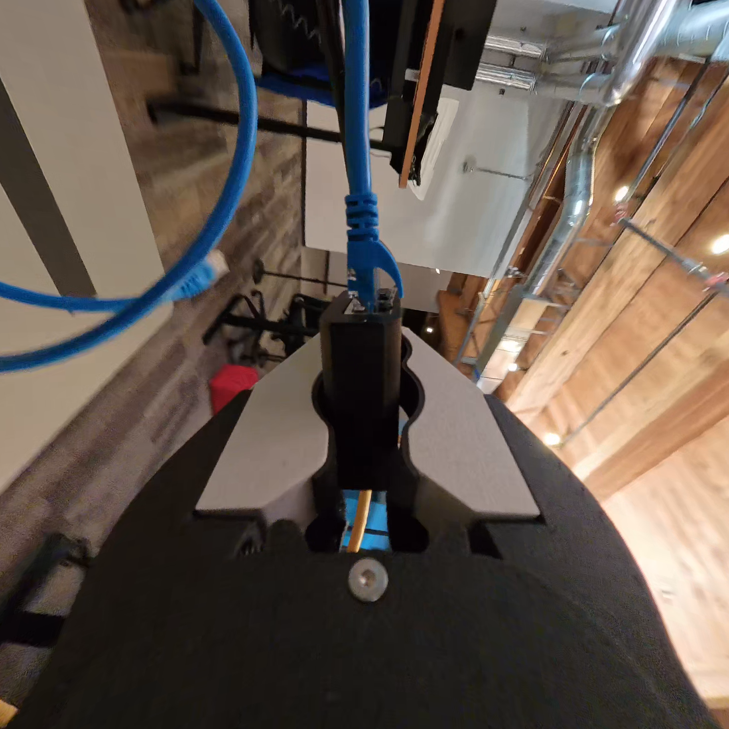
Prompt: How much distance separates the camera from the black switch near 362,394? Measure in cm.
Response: Roughly 8 centimetres.

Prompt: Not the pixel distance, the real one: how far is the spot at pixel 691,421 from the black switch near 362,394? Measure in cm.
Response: 298 centimetres or so.

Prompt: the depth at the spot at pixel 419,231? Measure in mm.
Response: I'd say 4478 millimetres.

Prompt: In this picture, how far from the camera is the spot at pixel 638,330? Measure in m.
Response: I'd say 2.80 metres.

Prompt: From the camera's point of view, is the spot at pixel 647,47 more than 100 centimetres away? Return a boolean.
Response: true

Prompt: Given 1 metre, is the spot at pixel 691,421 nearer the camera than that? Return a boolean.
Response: false

